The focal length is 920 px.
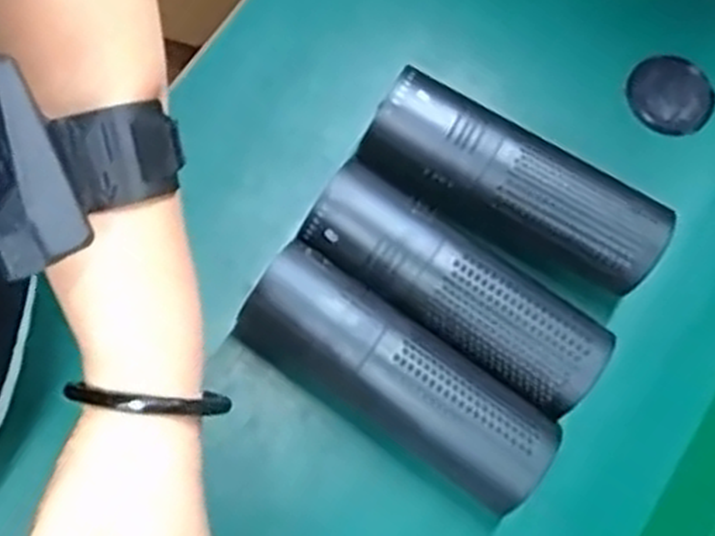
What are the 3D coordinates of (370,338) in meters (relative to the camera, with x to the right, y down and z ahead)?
(0.005, 0.034, 0.477)

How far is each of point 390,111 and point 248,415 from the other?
184 millimetres

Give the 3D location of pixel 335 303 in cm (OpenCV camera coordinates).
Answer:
(-1.3, 1.7, 47.9)

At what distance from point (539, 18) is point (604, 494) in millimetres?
287

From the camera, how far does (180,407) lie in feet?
1.08

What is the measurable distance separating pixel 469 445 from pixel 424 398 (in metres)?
0.03

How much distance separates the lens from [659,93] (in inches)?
23.37

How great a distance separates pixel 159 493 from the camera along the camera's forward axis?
0.32 meters

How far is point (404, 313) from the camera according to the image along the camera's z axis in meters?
0.50

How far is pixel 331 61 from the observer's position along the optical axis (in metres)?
0.58

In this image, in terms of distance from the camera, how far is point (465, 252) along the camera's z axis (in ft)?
1.63

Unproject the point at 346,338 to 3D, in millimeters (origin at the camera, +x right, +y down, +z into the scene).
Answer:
(-7, 35, 478)

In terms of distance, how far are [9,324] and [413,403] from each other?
0.20 metres

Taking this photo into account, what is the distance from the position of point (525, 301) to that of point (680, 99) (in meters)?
0.19

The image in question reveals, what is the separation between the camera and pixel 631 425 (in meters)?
0.54

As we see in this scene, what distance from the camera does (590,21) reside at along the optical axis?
60.4 centimetres

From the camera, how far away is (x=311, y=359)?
0.49 m

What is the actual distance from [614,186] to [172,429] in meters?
0.30
